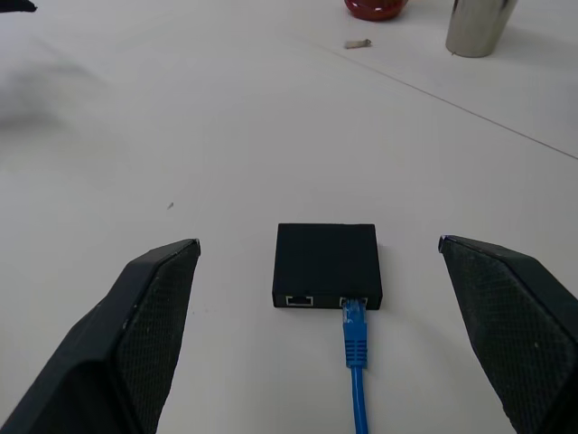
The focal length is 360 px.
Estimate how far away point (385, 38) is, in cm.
37.6
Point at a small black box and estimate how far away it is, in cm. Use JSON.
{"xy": [326, 262], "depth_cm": 17.8}
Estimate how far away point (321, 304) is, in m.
0.18
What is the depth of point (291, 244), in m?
0.19
